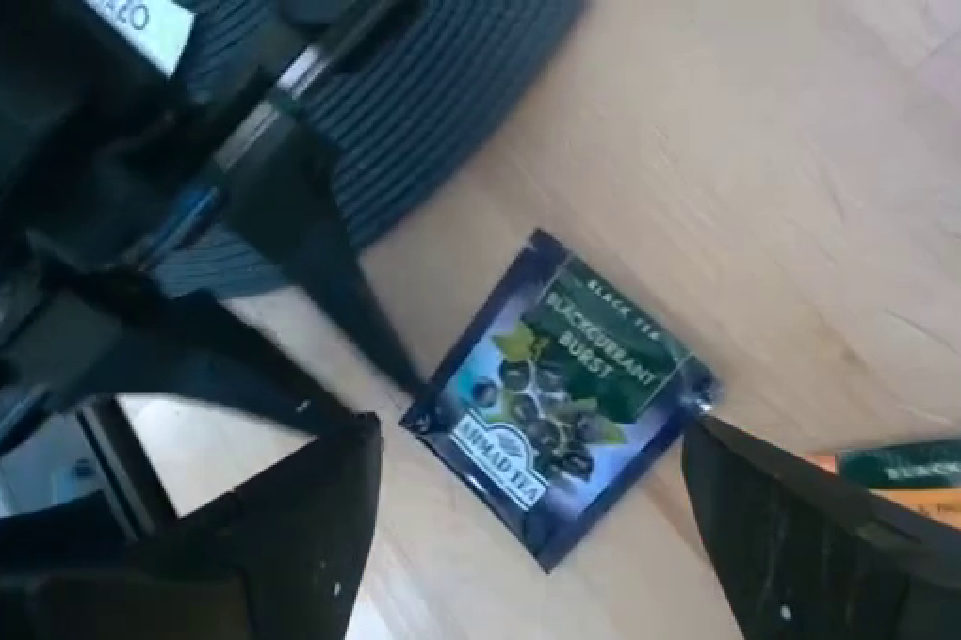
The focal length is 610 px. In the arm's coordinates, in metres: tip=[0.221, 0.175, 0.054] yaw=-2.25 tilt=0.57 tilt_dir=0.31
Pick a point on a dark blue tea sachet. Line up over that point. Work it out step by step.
Dark blue tea sachet: at (558, 392)
Where the gripper would land: (622, 400)
Offset right in the image ≈ -0.017 m
Offset up in the image ≈ 0.002 m
Image right, in the arm's axes = (cos(yaw), sin(yaw)) = (cos(-2.25), sin(-2.25)) = (-0.628, -0.778)
Image up, in the arm's axes = (-sin(yaw), cos(yaw)) = (0.778, -0.628)
Move = offset right × image right + offset up × image up = -0.017 × (-0.628, -0.778) + 0.002 × (0.778, -0.628) = (0.012, 0.012) m
Goal = tip + move = (0.221, 0.175) + (0.012, 0.012) = (0.233, 0.187) m
Length of the move = √(0.012² + 0.012²) = 0.017 m
Lined up before moving (within 0.02 m)? 0.017 < 0.02, so yes
